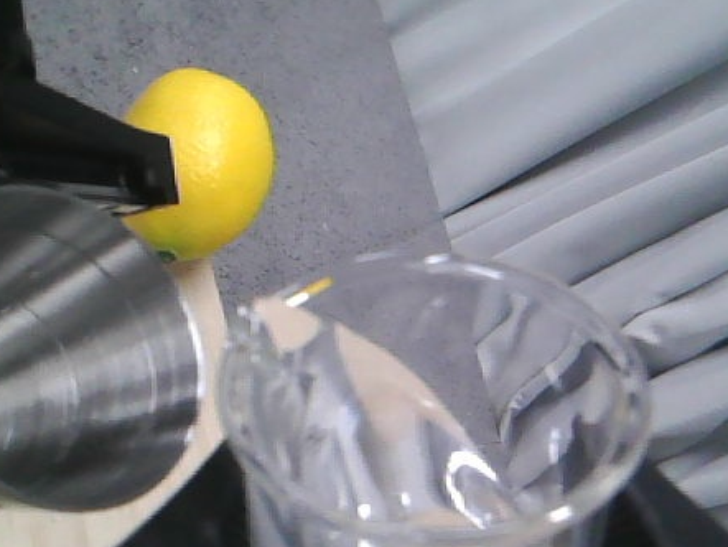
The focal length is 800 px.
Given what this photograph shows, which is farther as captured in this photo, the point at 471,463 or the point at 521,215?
the point at 521,215

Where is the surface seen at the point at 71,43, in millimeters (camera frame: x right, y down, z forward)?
(-139, -110, 402)

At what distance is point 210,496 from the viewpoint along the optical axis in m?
0.10

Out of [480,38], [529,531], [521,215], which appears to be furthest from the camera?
[480,38]

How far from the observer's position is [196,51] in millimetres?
488

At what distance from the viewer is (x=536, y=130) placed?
2.195 feet

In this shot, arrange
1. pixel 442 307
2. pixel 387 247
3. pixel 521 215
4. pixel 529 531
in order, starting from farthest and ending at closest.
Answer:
pixel 521 215 → pixel 387 247 → pixel 442 307 → pixel 529 531

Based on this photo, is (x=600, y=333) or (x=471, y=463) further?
(x=471, y=463)

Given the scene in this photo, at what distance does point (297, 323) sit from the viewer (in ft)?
0.37

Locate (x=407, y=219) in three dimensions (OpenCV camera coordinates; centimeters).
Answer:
(3.5, -4.3, 64.3)

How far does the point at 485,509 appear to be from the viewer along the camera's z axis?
12.7 centimetres

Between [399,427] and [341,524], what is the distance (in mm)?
44

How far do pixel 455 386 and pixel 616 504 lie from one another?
3.3 cm

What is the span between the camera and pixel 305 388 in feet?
0.37

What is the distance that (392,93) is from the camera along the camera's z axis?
2.356 ft

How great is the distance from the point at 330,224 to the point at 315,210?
0.02 metres

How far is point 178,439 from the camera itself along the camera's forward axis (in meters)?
0.12

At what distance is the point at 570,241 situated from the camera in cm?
62.8

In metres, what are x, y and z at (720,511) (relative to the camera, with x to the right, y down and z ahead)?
(0.261, 0.174, 0.577)

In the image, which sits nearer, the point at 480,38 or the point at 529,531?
the point at 529,531

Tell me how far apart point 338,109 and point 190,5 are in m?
0.15

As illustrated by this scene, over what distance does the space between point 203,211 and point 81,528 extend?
122 mm

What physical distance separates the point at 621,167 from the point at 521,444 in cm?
54.1
